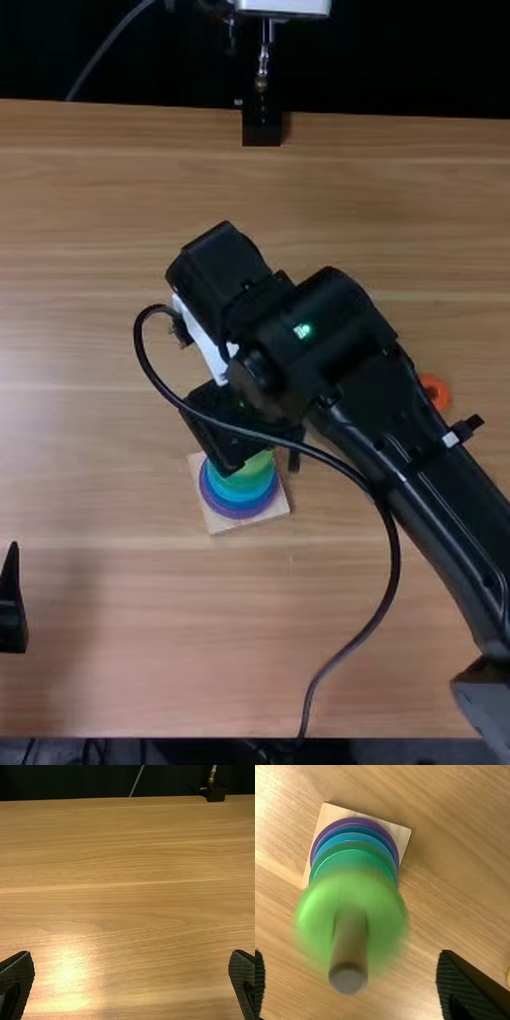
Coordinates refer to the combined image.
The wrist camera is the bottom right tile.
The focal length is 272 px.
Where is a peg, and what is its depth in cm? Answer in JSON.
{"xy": [350, 952], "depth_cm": 9.6}
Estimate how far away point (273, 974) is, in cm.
31.3
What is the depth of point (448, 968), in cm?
8.3
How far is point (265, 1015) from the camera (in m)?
0.331
